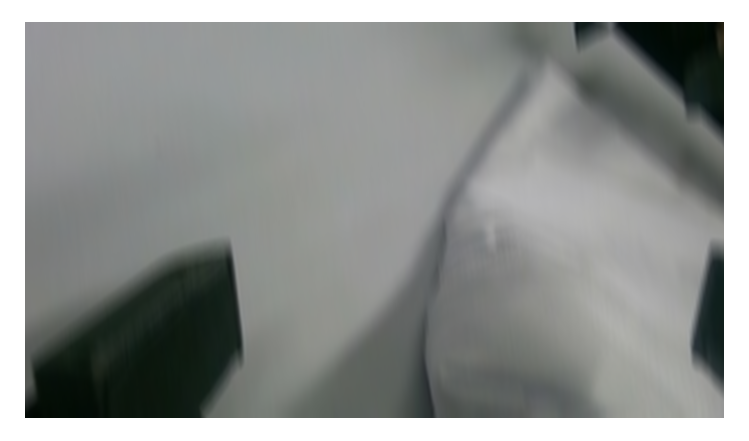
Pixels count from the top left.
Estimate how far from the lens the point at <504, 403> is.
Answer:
9.9 centimetres
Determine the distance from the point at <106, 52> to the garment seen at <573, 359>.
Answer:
14.7 centimetres
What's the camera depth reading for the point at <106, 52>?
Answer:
14.1 centimetres
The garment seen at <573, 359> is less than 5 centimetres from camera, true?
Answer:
no
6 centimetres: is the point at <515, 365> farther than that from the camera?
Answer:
yes
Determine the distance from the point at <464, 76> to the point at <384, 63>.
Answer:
4.6 centimetres
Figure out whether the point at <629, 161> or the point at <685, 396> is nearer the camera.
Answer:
the point at <685, 396>
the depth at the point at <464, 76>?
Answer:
22.9 centimetres
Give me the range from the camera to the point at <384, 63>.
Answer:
20.4 centimetres
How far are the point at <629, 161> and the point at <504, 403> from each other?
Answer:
20.4 centimetres
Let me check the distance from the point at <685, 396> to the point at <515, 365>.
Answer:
5.7 centimetres
